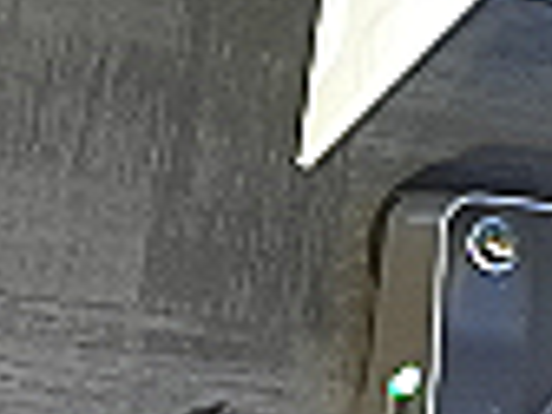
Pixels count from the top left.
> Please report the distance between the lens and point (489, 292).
23.5 inches.
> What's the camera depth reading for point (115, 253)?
32.0 inches.
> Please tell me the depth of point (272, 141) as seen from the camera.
34.4 inches.
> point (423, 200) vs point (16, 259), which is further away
Point (16, 259).
